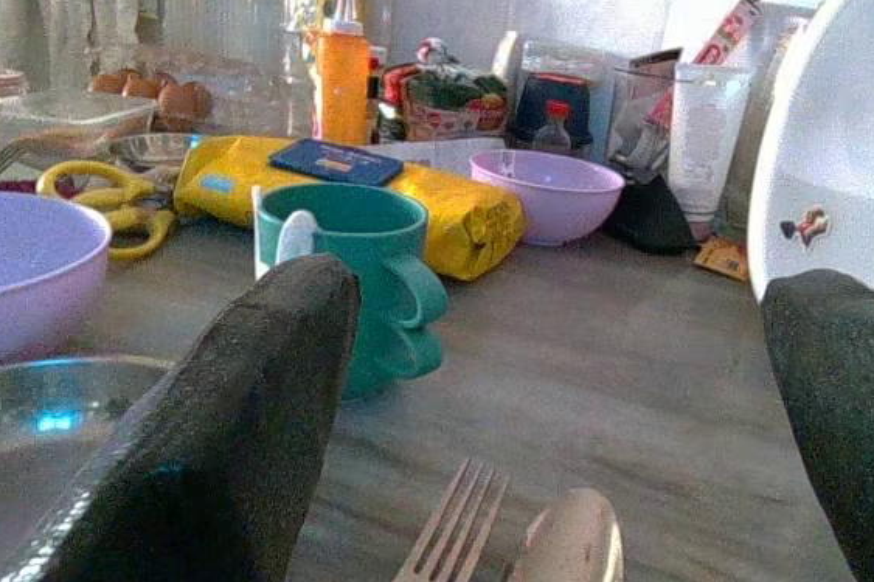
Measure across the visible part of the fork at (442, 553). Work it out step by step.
True size ≈ 2.4 cm
Opposite edges: (418, 540), (474, 571)
Size in pixels = √((474 − 418)² + (571 − 540)²) = 64 px
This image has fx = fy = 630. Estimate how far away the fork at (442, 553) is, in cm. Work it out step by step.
Depth = focal length × true size / size in pixels = 630 × 2.4 / 64 = 23.6 cm
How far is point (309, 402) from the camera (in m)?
0.08
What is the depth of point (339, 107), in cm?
60.8
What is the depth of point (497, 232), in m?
0.46
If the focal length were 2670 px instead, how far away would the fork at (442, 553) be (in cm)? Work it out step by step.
Depth = focal length × true size / size in pixels = 2670 × 2.4 / 64 = 100.1 cm
